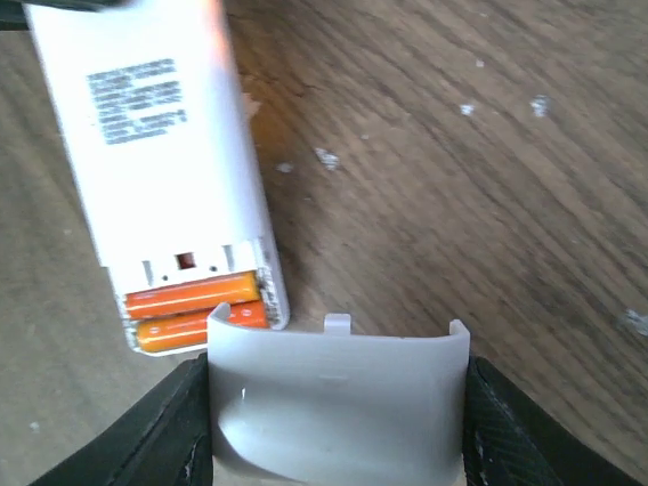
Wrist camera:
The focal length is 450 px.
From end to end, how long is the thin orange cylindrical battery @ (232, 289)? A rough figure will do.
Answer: About 0.04 meters.
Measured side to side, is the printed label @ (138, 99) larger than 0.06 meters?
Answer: No.
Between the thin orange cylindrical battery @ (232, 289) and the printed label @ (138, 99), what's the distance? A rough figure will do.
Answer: About 0.06 meters.
